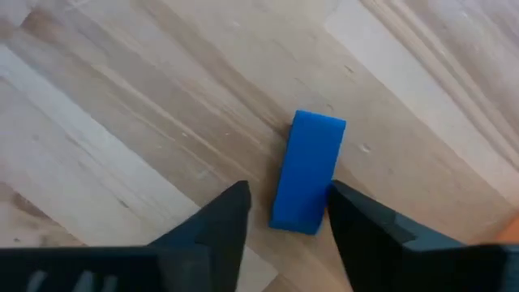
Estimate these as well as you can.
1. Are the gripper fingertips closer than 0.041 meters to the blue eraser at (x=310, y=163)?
Yes.
